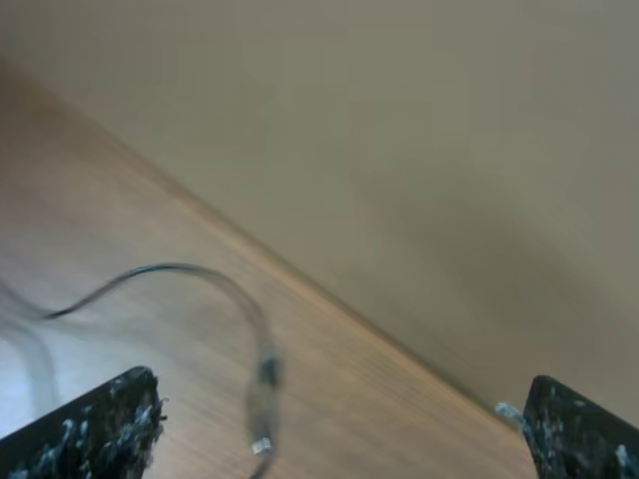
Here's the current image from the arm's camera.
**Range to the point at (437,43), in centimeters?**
~18.9 centimeters

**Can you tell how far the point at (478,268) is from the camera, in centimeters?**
~27.1 centimeters

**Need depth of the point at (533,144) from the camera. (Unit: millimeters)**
~198 millimeters

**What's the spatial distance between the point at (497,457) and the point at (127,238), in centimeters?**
~36.2 centimeters

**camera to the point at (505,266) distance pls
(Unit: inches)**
~10.2 inches

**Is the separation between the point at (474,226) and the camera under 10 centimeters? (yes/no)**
No

